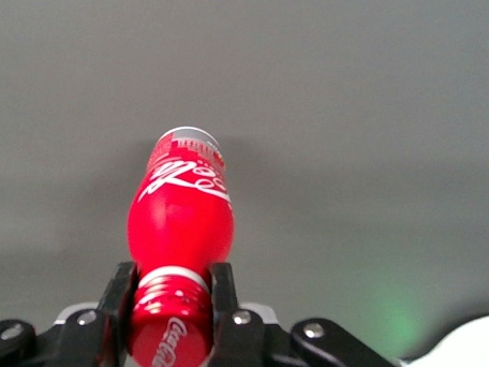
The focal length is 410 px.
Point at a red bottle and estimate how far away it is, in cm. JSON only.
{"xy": [181, 213], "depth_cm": 18.2}
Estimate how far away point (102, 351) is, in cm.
10.2
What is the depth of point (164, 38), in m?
0.339
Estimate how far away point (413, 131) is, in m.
0.367
